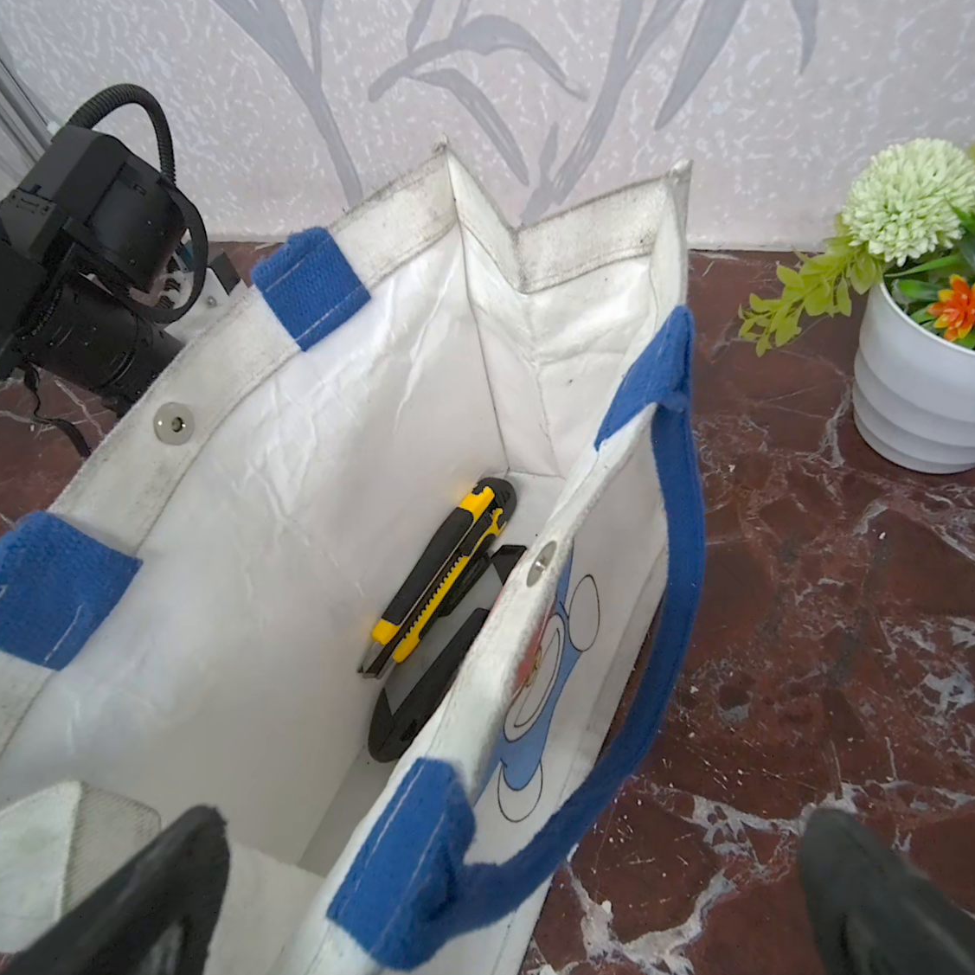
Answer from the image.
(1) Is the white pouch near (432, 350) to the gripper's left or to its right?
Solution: left
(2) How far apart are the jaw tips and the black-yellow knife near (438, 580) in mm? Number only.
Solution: 291
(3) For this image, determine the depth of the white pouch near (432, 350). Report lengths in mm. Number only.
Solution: 301
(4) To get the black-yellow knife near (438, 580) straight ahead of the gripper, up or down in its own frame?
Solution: down
